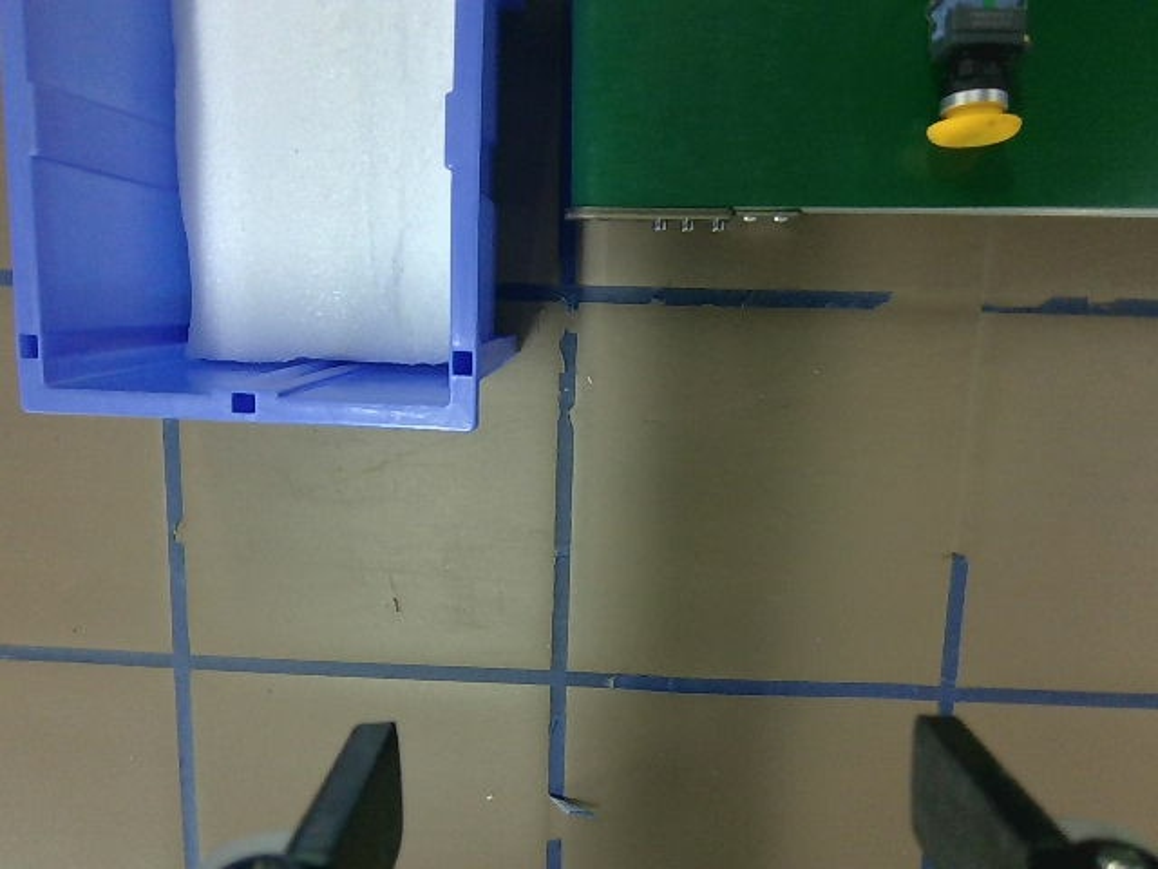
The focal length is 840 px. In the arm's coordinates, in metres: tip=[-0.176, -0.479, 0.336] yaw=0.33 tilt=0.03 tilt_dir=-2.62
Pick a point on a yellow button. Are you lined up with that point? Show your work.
Yellow button: pixel (972, 100)
Where the gripper would land: (626, 464)
Gap right in the picture ~ 0.154 m
Gap up in the picture ~ 0.176 m
Picture right, in the arm's axes = (cos(yaw), sin(yaw)) = (cos(0.33), sin(0.33)) = (0.946, 0.324)
Picture up, in the arm's axes = (-sin(yaw), cos(yaw)) = (-0.324, 0.946)
Move = gap right * picture right + gap up * picture up = 0.154 * (0.946, 0.324) + 0.176 * (-0.324, 0.946) = (0.089, 0.216) m
Goal = tip + move = (-0.176, -0.479) + (0.089, 0.216) = (-0.087, -0.263) m
Length of the move = sqrt(0.089**2 + 0.216**2) = 0.234 m
Lined up (within 0.02 m)? 0.234 >= 0.02, so no
